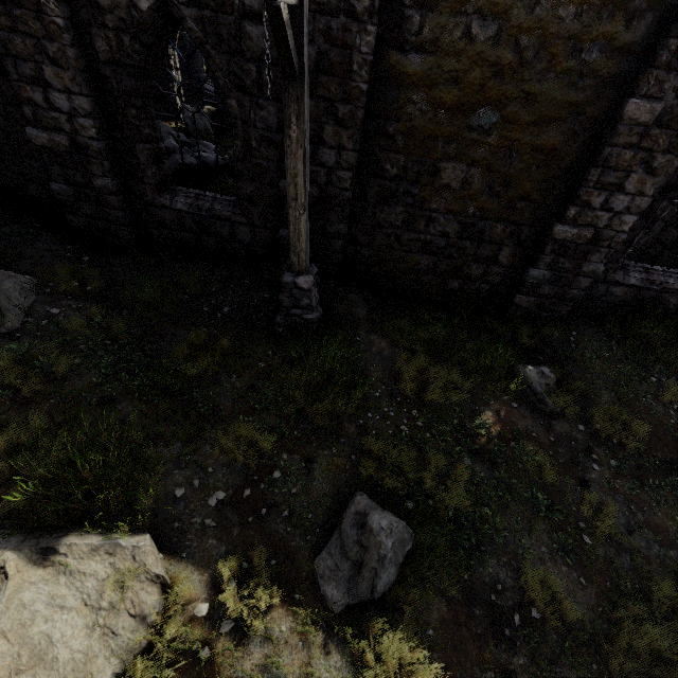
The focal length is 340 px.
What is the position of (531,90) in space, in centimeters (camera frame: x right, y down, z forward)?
(307, -397, 541)

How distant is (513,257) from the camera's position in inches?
289

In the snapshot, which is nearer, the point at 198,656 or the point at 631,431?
the point at 198,656

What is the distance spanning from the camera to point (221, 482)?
4.30 meters

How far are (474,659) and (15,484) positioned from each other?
203 inches

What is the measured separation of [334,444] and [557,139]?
6347 millimetres

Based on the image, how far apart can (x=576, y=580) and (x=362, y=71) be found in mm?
7848

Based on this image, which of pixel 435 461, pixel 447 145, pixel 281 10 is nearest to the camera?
pixel 281 10

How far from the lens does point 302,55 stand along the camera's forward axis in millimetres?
3875

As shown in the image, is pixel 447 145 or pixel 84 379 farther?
pixel 447 145

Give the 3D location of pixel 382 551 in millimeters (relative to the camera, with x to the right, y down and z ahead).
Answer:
(501, 2421, 3863)

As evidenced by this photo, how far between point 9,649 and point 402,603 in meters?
3.43

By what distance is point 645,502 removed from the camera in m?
5.48

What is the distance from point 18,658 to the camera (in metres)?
2.36

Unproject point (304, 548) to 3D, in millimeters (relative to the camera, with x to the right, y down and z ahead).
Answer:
(-412, 2503, 4055)

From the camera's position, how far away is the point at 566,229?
6.47 metres

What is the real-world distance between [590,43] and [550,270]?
145 inches

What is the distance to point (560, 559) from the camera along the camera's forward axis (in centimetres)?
461

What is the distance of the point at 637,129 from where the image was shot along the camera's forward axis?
211 inches

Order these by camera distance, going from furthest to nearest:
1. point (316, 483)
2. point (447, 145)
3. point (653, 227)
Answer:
point (653, 227)
point (447, 145)
point (316, 483)

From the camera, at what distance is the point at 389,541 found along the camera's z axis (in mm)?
3893

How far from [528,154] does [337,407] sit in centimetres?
555
